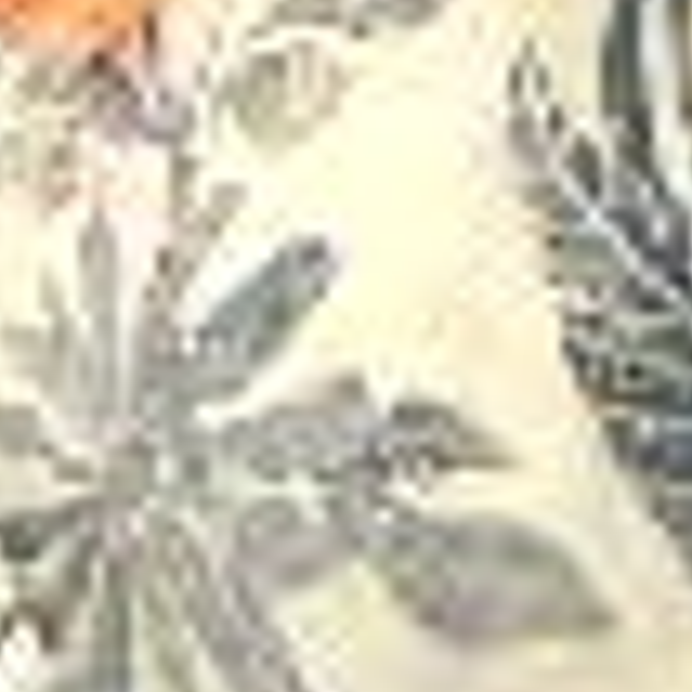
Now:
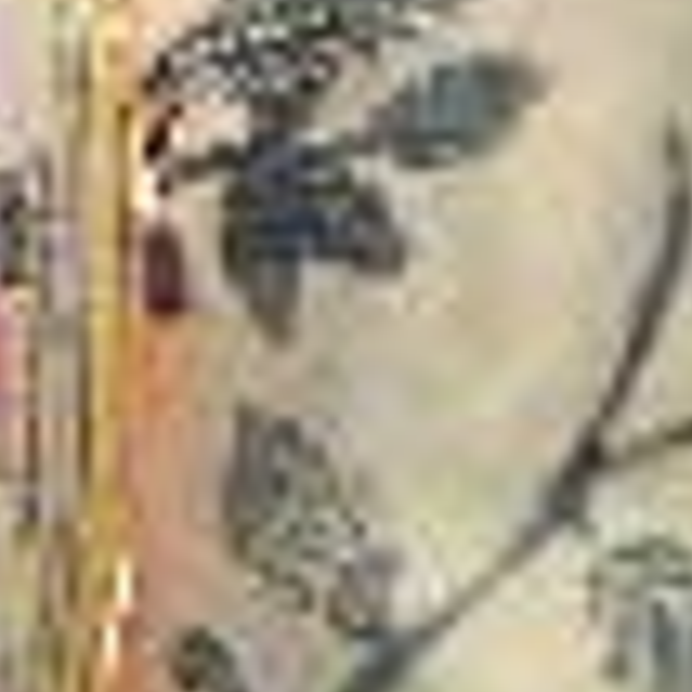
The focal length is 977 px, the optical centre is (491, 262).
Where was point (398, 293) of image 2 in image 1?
out of view
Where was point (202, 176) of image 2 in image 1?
out of view
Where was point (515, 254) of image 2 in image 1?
out of view
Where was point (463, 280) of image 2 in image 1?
out of view
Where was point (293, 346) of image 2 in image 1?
out of view
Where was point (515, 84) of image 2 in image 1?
out of view
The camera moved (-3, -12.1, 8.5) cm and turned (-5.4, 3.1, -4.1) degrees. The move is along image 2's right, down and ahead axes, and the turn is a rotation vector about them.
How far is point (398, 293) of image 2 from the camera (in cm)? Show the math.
Match in image 1: out of view, so can't triangulate
Depth by eye ≈ 7.9 cm
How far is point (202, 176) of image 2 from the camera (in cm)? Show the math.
Match in image 1: out of view, so can't triangulate
Depth by eye ≈ 9.2 cm
